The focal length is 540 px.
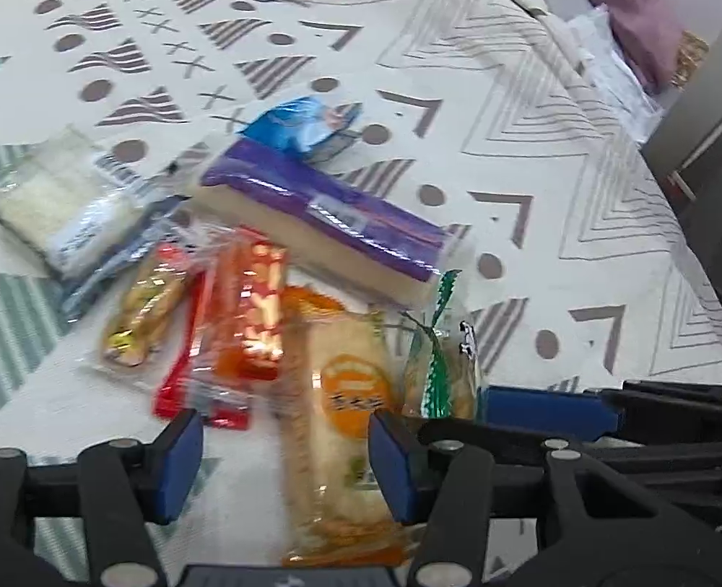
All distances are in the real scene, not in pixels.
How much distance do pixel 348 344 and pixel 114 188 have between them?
109 mm

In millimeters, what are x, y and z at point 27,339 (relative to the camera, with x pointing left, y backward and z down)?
(124, -172, 18)

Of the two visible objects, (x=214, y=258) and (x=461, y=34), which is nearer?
(x=214, y=258)

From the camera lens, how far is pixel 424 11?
36.1 cm

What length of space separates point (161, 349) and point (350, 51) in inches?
9.58

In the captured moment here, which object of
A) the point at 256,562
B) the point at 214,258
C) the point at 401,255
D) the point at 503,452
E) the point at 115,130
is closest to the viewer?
the point at 503,452

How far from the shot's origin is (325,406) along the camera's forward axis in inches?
6.80

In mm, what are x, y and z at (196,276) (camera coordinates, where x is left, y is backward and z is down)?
(59, -188, -6)

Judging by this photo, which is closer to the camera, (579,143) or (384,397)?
(384,397)

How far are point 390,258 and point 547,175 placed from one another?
6.46 inches

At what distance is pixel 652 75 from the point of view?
0.557 m

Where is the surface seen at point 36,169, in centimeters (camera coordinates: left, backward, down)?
(13.1, -18.6, -5.2)

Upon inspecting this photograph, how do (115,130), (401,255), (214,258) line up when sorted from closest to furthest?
(214,258) → (401,255) → (115,130)

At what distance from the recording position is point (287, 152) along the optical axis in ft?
0.800

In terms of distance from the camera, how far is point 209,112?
26.6 cm

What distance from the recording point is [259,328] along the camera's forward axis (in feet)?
0.555

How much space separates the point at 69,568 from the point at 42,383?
68 mm

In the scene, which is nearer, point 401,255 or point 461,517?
point 461,517

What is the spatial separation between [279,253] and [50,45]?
0.208 m

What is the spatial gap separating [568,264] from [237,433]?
0.205m

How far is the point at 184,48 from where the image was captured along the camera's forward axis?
284 mm

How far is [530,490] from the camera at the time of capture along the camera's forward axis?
89 millimetres

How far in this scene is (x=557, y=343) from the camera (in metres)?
0.257
